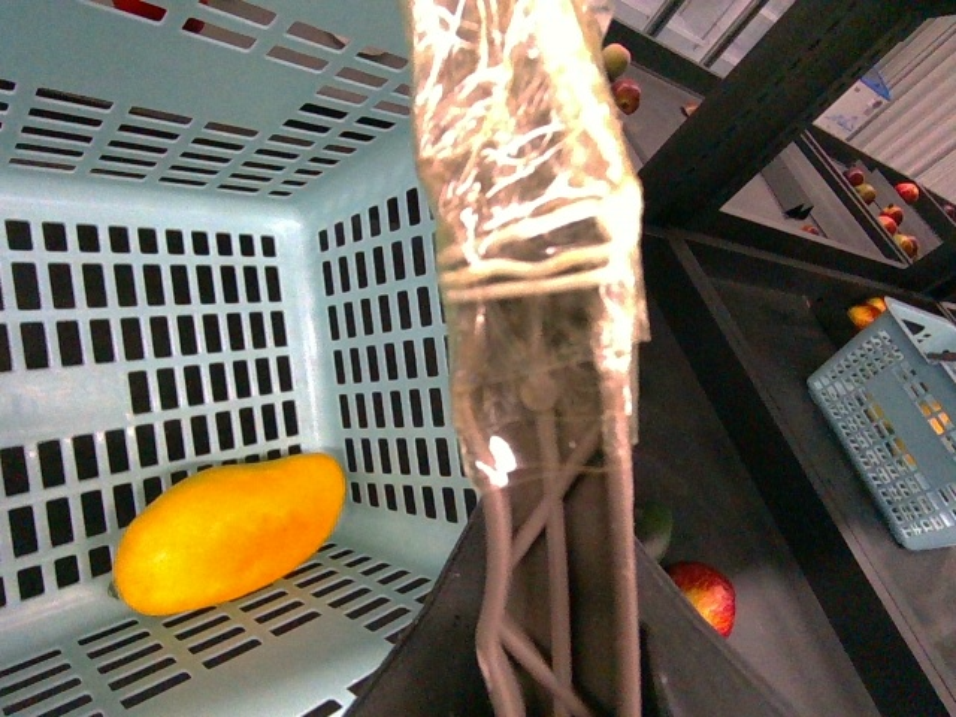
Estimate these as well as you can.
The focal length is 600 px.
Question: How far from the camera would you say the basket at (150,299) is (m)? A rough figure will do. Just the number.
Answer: 0.30

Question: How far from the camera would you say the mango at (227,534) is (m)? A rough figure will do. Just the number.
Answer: 0.26

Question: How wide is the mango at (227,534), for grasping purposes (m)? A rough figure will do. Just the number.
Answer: 0.06

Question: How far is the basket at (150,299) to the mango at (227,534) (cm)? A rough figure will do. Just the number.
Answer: 13

